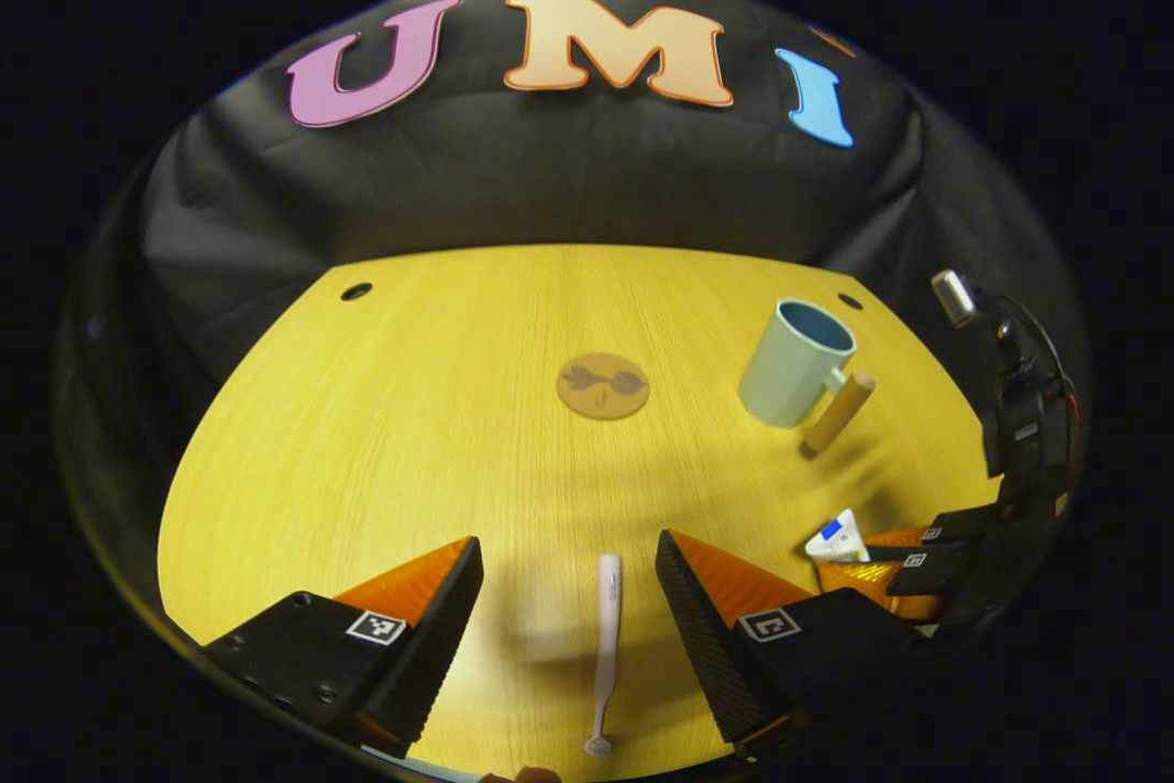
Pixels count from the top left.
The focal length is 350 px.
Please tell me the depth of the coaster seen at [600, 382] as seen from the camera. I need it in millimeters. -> About 299 millimeters from the camera.
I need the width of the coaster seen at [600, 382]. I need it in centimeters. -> Approximately 7.8 centimeters.
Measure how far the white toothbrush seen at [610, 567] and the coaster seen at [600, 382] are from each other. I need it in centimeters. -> ~17.5 centimeters
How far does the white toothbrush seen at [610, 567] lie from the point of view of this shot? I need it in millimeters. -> Estimated at 176 millimeters.
